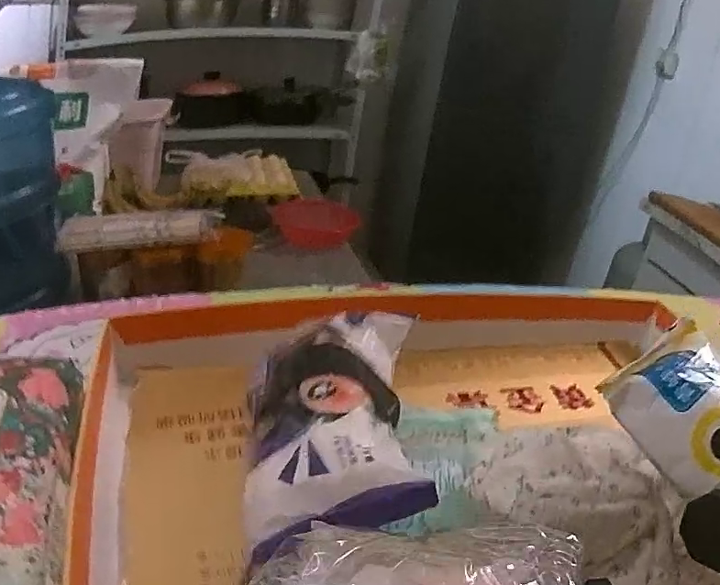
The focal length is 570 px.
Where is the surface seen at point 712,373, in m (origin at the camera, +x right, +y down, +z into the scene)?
(0.089, 0.017, 0.124)

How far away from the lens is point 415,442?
173 mm

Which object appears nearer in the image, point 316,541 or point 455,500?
point 316,541

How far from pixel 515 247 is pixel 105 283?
157.8cm

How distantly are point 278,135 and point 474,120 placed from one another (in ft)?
2.088

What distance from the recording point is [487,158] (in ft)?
6.104

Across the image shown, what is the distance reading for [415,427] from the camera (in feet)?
0.595

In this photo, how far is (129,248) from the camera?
2.798ft

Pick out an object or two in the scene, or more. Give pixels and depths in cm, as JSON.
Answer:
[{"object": "orange-rimmed cardboard box", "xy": [80, 547], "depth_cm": 13.0}, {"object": "dark fridge", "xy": [506, 89], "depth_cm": 175.1}]

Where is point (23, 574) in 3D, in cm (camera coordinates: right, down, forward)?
(-7.8, 5.5, 9.9)

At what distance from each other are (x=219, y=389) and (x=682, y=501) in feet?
0.606

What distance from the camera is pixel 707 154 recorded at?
1.525 meters

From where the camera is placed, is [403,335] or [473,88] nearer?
[403,335]

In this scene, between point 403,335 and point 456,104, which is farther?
point 456,104

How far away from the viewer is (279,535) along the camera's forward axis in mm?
128

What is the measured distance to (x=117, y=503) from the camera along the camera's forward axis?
0.578ft

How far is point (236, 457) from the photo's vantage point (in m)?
0.202

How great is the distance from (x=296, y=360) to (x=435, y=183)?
5.703 feet
